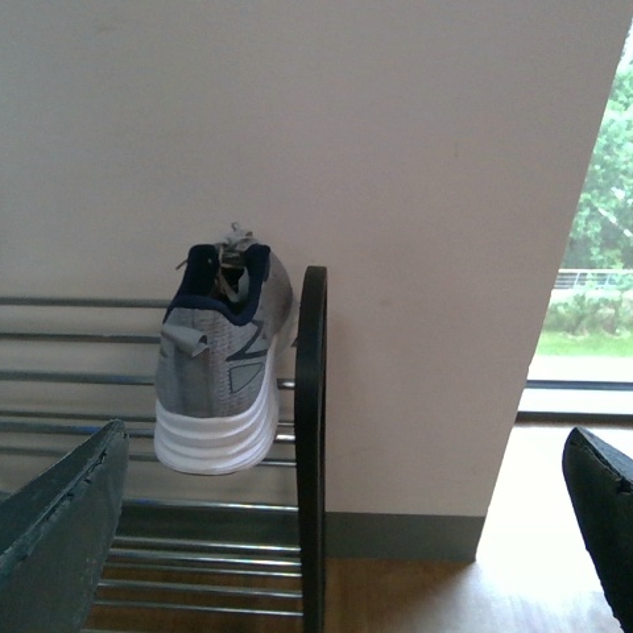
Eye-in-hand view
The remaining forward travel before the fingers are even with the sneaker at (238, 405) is 0.193 metres.
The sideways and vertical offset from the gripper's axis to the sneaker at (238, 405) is 0.051 metres to the left and 0.148 metres down.
